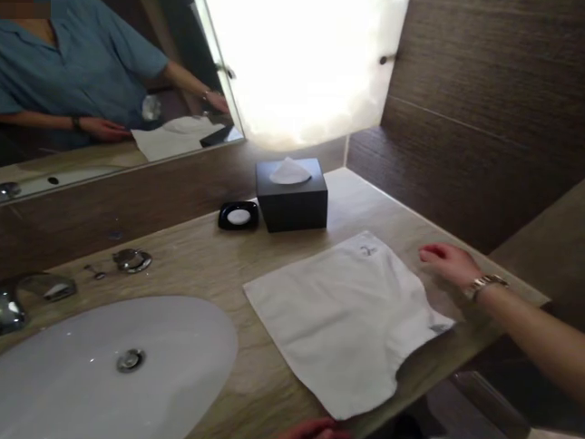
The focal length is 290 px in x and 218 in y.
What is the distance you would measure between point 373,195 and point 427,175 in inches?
6.37

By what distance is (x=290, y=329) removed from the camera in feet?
1.54

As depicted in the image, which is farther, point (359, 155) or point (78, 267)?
point (359, 155)

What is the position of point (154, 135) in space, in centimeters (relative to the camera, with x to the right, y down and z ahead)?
(-45.3, -37.1, 99.6)

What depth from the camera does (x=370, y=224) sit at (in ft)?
2.11

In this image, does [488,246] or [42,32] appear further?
[42,32]

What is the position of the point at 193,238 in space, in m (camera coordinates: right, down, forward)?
(-0.216, 0.054, 0.644)

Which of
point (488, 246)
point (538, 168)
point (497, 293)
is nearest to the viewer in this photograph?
point (497, 293)

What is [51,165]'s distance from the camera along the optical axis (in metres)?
0.99

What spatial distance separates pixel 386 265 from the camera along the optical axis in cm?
54.4

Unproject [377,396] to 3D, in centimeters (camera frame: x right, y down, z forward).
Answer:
(11.4, 31.6, 37.0)

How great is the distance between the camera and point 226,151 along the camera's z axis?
62.6 centimetres

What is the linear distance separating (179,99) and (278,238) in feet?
7.03

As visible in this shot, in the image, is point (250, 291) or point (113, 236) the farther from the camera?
point (113, 236)

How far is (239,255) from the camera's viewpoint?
599 mm

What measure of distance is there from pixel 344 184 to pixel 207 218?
14.30 inches

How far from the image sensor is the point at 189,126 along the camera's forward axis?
100.1 centimetres

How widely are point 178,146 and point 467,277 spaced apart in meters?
0.91

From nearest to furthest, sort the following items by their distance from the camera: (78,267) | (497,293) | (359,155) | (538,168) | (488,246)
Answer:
(497,293) → (538,168) → (488,246) → (78,267) → (359,155)

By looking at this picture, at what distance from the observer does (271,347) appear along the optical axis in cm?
45.2

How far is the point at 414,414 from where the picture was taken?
39.45 inches

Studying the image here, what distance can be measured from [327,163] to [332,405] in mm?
693

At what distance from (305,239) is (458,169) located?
0.34 meters
